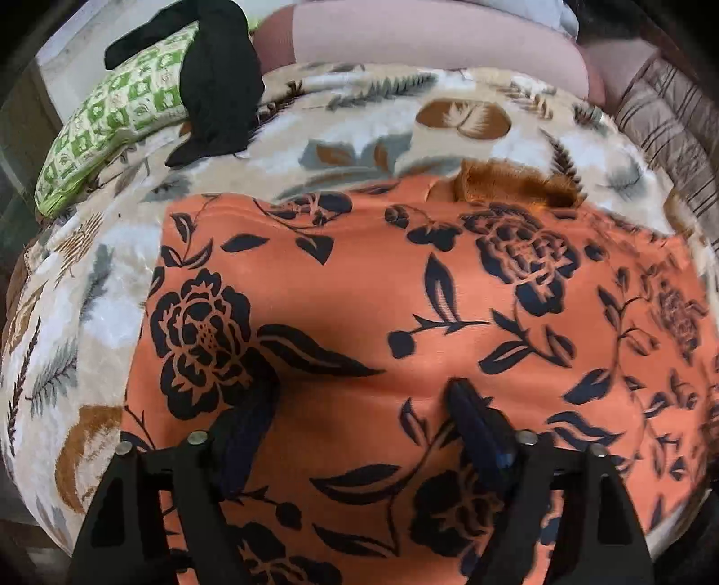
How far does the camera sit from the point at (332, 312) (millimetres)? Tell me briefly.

About 105 mm.

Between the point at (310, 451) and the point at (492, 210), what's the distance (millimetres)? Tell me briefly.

~155 mm

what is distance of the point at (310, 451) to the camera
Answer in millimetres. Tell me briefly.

About 93 mm.

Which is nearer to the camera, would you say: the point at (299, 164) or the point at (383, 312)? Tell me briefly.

The closer one is the point at (383, 312).

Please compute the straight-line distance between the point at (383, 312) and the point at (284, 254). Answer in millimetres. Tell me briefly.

Roughly 51 mm.

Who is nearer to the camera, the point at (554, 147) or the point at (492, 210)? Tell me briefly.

The point at (492, 210), it seems.

